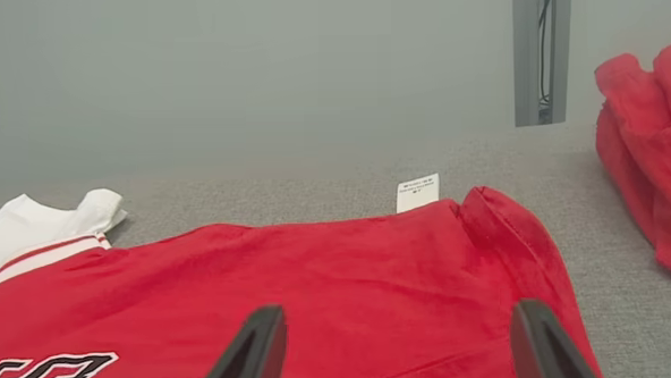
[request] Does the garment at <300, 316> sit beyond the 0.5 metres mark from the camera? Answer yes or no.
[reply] No
